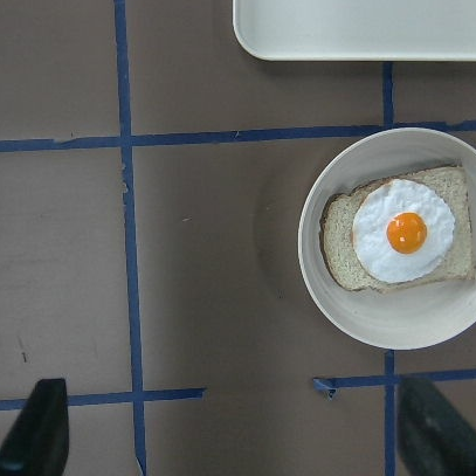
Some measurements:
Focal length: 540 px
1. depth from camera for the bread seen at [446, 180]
About 19.1 in.
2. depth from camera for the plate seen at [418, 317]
About 19.9 in.
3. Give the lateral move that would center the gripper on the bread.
Right: 8.6 in.
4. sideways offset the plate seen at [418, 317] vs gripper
Right: 7.9 in.
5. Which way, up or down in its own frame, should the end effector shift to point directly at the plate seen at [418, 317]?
Down.
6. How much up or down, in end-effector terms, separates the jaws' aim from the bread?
Up: 1.4 in.
